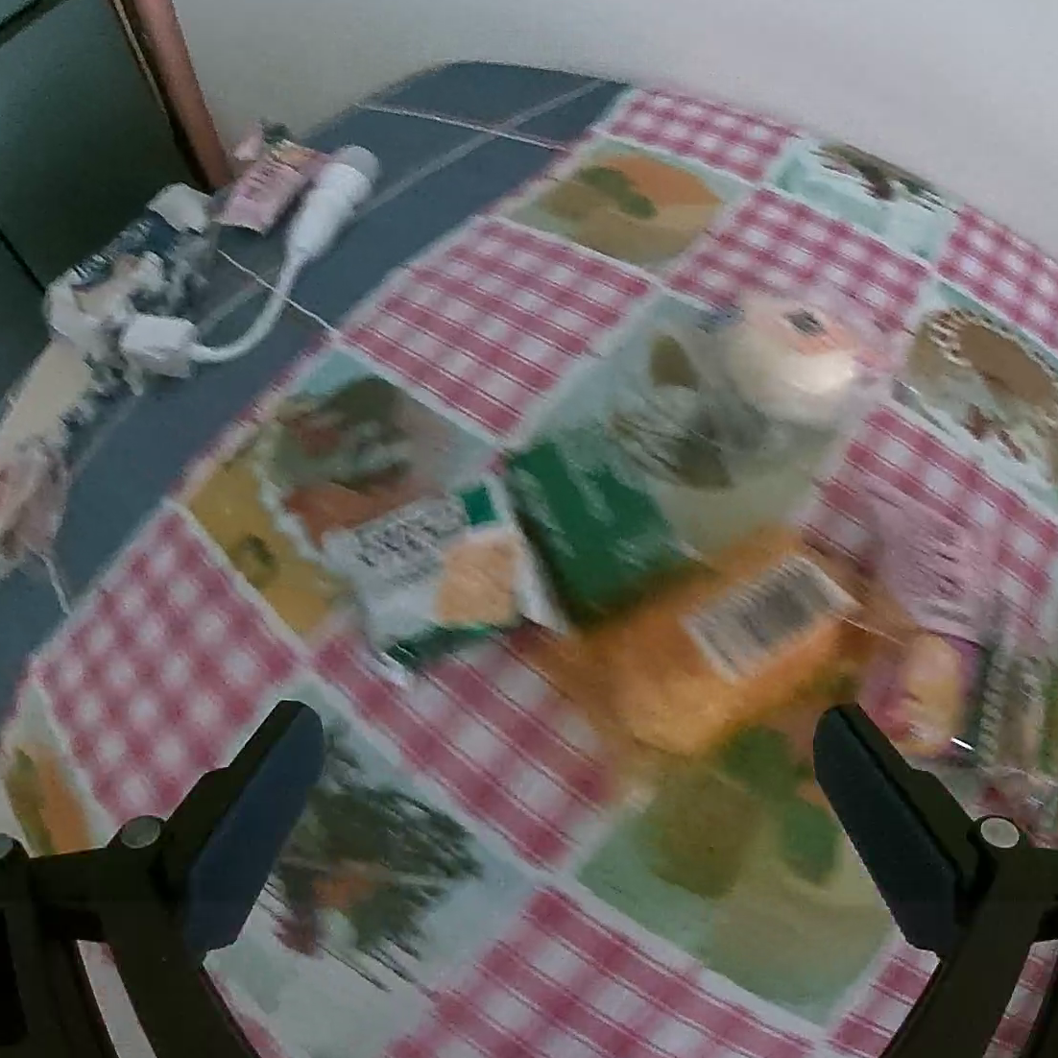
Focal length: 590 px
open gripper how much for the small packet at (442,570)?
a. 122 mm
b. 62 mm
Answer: b. 62 mm
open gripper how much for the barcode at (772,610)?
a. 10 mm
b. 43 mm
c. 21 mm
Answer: c. 21 mm
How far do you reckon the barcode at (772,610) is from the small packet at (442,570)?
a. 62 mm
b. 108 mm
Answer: b. 108 mm
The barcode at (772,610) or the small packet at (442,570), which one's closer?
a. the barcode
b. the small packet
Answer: a. the barcode
